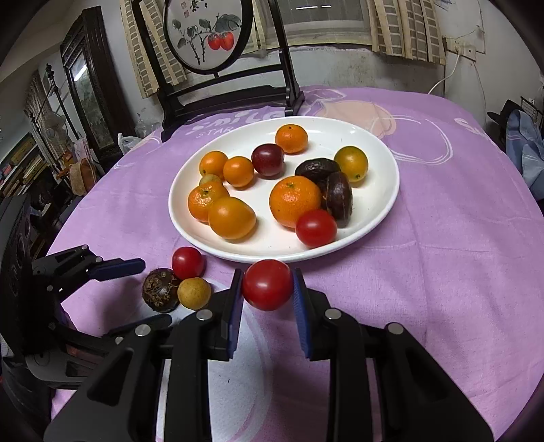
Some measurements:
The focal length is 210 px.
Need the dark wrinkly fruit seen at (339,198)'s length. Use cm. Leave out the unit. 4.6
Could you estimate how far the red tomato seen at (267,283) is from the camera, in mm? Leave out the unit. 105
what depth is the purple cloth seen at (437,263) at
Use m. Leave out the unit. 0.130
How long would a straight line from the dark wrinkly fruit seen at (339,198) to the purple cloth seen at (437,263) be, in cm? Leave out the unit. 10.4
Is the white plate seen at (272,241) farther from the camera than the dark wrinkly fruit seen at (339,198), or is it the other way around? white plate
